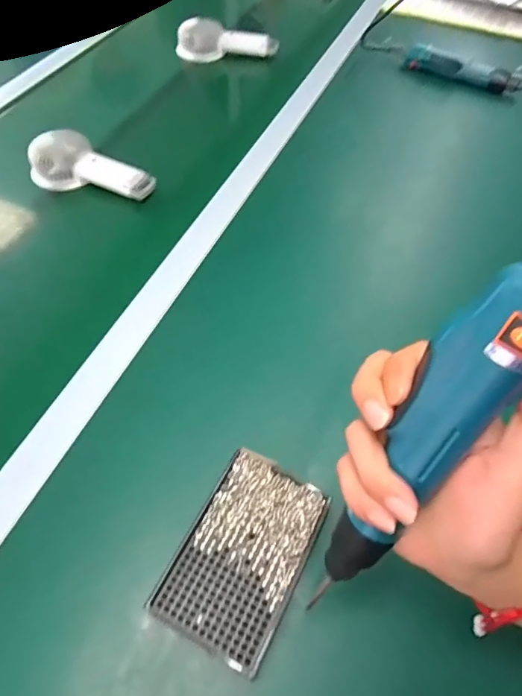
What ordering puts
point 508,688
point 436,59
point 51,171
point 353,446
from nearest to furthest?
1. point 353,446
2. point 508,688
3. point 51,171
4. point 436,59

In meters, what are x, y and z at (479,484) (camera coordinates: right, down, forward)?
(0.104, 0.065, 0.222)

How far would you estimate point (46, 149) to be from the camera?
622 millimetres

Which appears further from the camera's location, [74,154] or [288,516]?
[74,154]

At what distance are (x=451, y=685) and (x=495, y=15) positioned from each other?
3.951ft

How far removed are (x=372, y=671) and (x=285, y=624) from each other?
0.071m

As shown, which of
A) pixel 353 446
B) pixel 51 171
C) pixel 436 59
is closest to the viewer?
pixel 353 446

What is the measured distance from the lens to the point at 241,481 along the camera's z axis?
38.5cm

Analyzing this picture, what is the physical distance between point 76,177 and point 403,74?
621mm

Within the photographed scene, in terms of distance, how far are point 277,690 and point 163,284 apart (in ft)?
1.295

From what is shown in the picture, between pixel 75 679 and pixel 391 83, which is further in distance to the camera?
pixel 391 83

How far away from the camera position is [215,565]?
35.0cm

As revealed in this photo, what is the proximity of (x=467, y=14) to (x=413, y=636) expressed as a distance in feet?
3.940

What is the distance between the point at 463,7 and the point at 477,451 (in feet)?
3.815

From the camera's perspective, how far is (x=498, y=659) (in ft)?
1.091

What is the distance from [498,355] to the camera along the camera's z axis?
0.195 meters

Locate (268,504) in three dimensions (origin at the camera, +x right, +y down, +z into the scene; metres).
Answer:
(0.006, 0.126, 0.376)

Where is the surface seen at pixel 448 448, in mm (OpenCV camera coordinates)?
(88, 47, 218)

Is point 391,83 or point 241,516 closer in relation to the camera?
point 241,516

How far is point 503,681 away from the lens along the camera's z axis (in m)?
0.329

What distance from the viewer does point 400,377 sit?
226 mm

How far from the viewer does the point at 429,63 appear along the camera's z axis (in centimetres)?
82.0

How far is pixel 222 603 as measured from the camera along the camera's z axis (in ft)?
1.099
